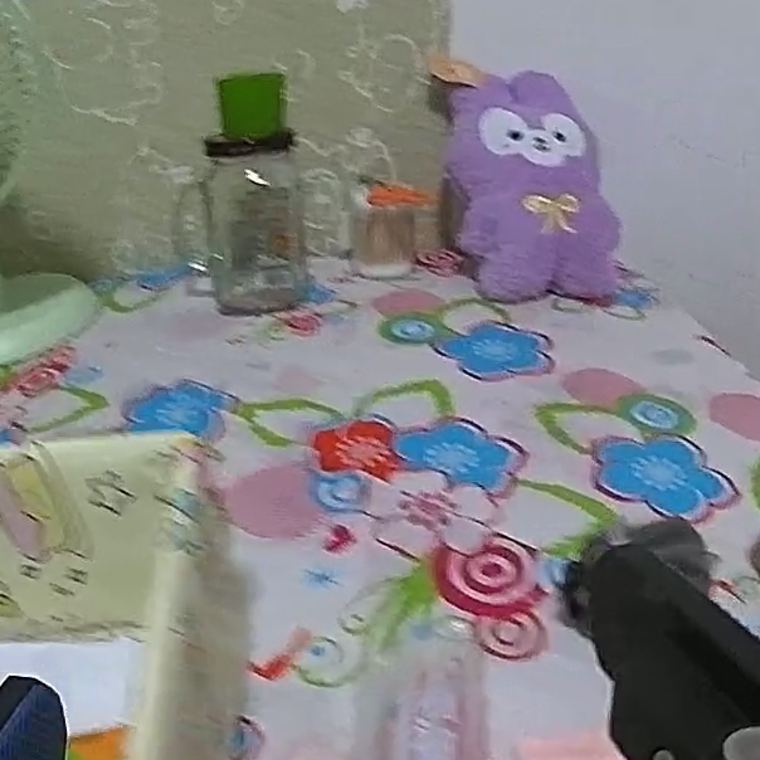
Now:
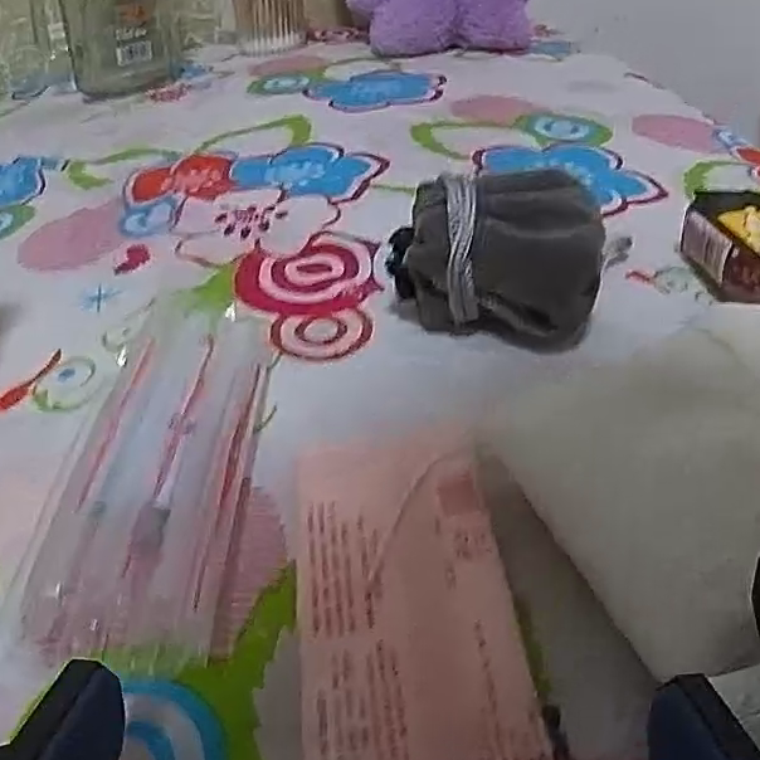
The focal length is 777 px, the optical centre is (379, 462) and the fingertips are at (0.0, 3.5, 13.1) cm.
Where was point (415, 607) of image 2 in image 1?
out of view
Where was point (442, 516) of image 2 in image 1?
out of view
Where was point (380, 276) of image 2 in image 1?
[544, 583]
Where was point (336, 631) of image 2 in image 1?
out of view
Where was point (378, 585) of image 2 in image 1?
out of view
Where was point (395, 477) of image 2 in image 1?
out of view
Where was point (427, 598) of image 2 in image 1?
out of view
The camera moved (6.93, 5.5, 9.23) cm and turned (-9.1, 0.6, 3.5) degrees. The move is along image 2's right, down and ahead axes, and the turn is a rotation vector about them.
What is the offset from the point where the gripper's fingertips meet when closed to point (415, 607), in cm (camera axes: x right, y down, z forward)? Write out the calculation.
Match in image 1: out of view, so can't triangulate
Depth ≈ 13.6 cm
Right of the camera = (x - centre x) · depth / focal length = (415 - 379) · 13.6 / 777 = 0.6 cm
Down from the camera = (y - centre y) · depth / focal length = (607 - 462) · 13.6 / 777 = 2.5 cm
Offset = (right, down, depth) - fingertips = (0.6, 2.5, 13.6) - (0.0, 3.5, 13.1) = (0.6, -1.0, 0.5) cm
Is that point where the fingertips would close? maybe
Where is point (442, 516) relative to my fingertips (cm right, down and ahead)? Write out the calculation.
Match in image 1: out of view, so can't triangulate
Depth ≈ 15.1 cm
Right of the camera = (x - centre x) · depth / focal length = (442 - 379) · 15.1 / 777 = 1.2 cm
Down from the camera = (y - centre y) · depth / focal length = (516 - 462) · 15.1 / 777 = 1.0 cm
Offset = (right, down, depth) - fingertips = (1.2, 1.0, 15.1) - (0.0, 3.5, 13.1) = (1.2, -2.5, 2.0) cm
Is that point where the fingertips would close? no
